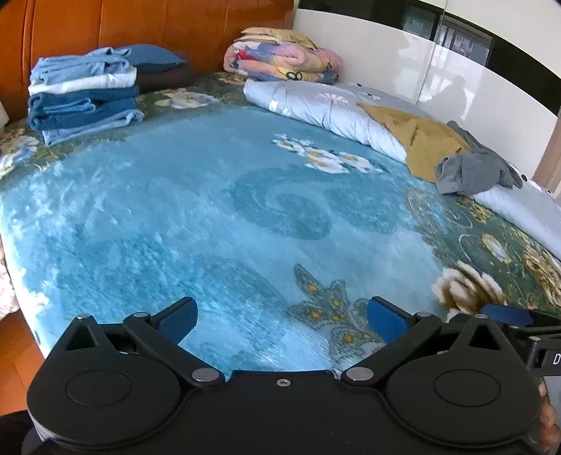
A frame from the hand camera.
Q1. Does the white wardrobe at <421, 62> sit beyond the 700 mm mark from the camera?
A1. Yes

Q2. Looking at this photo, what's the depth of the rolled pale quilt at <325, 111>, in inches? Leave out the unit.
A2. 23.8

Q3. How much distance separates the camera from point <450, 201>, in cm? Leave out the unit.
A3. 44.9

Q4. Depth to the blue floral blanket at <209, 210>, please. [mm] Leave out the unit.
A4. 286

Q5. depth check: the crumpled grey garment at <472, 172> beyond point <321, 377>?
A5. Yes

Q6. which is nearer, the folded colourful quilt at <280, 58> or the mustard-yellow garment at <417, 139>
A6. mustard-yellow garment

